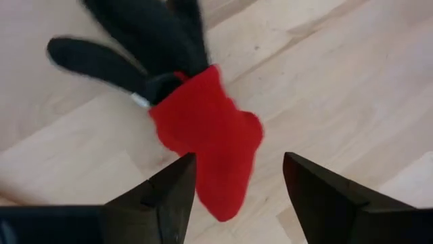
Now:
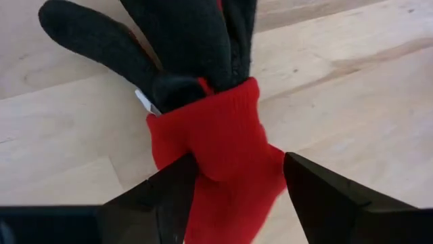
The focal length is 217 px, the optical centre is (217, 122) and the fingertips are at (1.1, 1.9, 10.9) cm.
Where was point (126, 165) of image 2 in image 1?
[140, 154]
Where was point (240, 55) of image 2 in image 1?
[199, 50]
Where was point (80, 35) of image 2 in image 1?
[81, 60]
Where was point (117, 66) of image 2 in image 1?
[113, 78]
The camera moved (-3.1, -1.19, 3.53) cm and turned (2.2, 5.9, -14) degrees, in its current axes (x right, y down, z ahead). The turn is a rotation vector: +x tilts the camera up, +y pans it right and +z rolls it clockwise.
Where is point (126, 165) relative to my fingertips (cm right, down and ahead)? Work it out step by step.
In image 1: (140, 154)
Lens distortion: small
With the camera's turn undone = (140, 154) rotated by (-2.2, -5.9, 14) degrees = (107, 141)
Disparity in y = 141 − 165 = -24 px
Pixels from centre = 141 − 122 = 19 px
Depth = (focal length × move down − pixels from centre × move ahead) ÷ disparity = (217 × (-1.19) − 19 × 3.53) ÷ (-24) = (-258.23 − 67.07) ÷ (-24) = -325.3 ÷ (-24) = 13.6 cm
Right of the camera = (x − centre x) × depth ÷ focal length = (126 − 217) × 13.6 ÷ 217 = -5.7 cm
Down from the camera = (y − centre y) × depth ÷ focal length = (165 − 122) × 13.6 ÷ 217 = 2.7 cm
From the fingertips = (right, down, depth) − fingertips = (-5.7, 2.7, 13.6) − (1.1, 1.9, 10.9) = (-6.8, 0.8, 2.7) cm
Between the fingers? no
